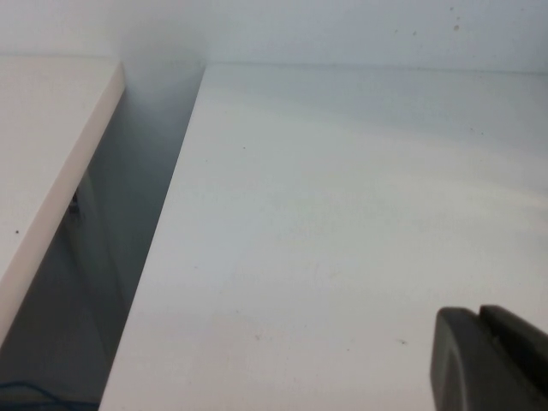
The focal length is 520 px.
Question: What's the z-distance of pixel x=532, y=145 from the camera? Tell me briefly.
Answer: About 0.461m.

Question: What's the z-distance of pixel x=171, y=139 from the camera? Tell me briefly.
Answer: About 0.638m.

Question: What's the z-distance of pixel x=118, y=270 from the camera? Tell me briefly.
Answer: About 0.770m.

Question: What's the z-distance of pixel x=416, y=282 from the camera? Tell me briefly.
Answer: About 0.332m.

